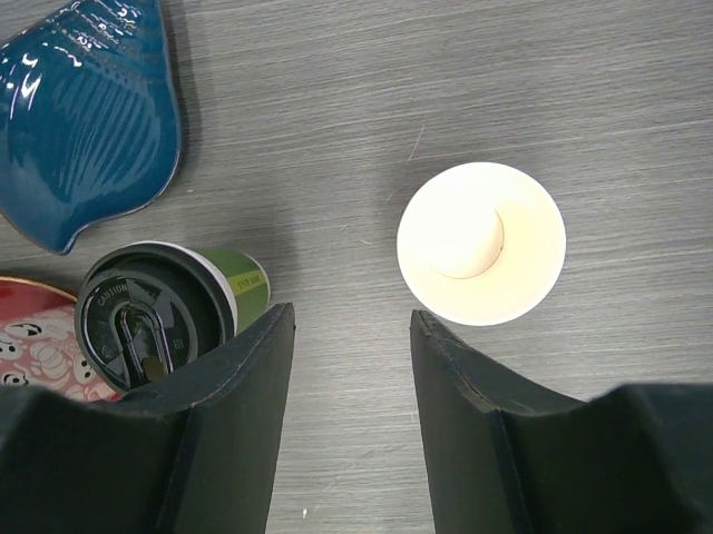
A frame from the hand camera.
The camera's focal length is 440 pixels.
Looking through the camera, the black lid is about 22.0 cm away.
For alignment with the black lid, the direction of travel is left.
